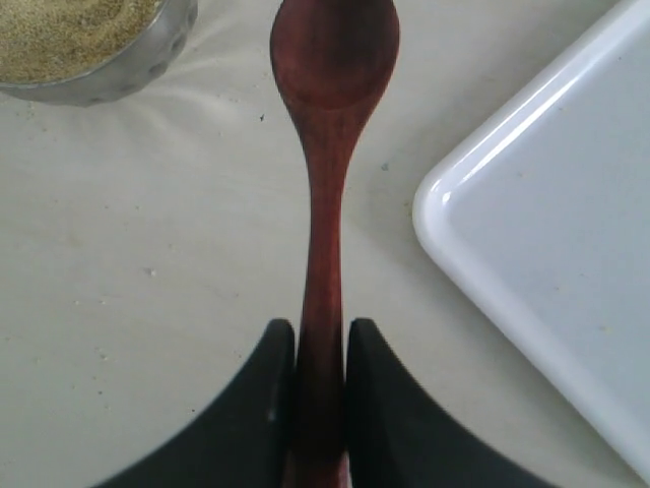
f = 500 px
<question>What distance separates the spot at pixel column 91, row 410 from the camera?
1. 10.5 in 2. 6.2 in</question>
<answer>1</answer>
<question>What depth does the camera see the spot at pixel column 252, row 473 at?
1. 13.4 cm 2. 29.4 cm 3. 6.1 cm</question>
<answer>3</answer>
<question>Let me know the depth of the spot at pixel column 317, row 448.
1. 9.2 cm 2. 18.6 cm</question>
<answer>1</answer>
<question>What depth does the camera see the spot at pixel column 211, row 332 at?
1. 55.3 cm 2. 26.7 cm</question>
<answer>2</answer>
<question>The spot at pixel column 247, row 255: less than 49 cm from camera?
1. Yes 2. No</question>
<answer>1</answer>
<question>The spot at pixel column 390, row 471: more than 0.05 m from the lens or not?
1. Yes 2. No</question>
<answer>1</answer>
